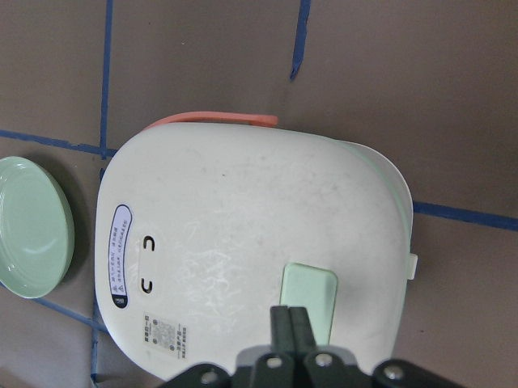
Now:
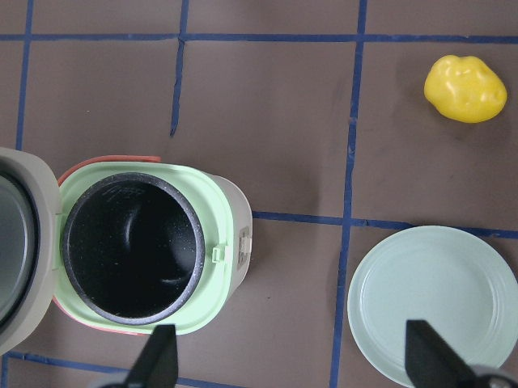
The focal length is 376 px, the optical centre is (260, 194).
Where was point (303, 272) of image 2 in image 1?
[485, 303]
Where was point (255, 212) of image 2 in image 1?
[415, 203]
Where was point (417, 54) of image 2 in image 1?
out of view
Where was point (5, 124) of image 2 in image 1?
[91, 64]
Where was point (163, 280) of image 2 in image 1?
hidden
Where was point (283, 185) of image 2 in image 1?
[469, 164]
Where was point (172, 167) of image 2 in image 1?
[303, 141]
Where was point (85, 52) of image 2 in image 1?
out of view
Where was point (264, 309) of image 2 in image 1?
[413, 344]
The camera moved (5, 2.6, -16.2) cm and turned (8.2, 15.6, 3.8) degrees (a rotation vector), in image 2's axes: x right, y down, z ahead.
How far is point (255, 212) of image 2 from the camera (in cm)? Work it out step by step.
Match in image 1: (415, 203)
Lens distortion: small
With the camera's turn undone = (415, 203) rotated by (-8.2, -15.6, -3.8) degrees = (308, 249)
Parallax in x = 308 - 255 = 53 px
Pixels from centre = 308 - 260 = 48 px
Depth = (focal length × move right - pixels from centre × move ahead) / parallax = (376 × 5 - 48 × (-16.2)) / 53 = (1880 - (-777.6)) / 53 = 2657.6 / 53 = 50.1 cm
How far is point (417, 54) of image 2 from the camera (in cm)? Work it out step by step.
Match in image 1: out of view, so can't triangulate
Estimated depth ≈ 48.0 cm
